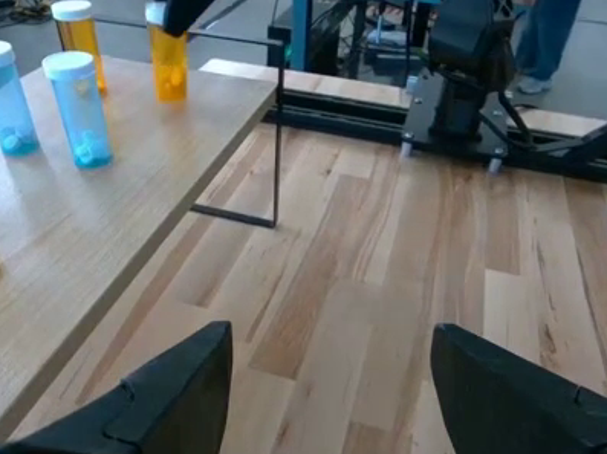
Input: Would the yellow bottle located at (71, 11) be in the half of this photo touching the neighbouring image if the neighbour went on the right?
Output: No
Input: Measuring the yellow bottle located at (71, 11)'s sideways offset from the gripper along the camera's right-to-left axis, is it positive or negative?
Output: Positive
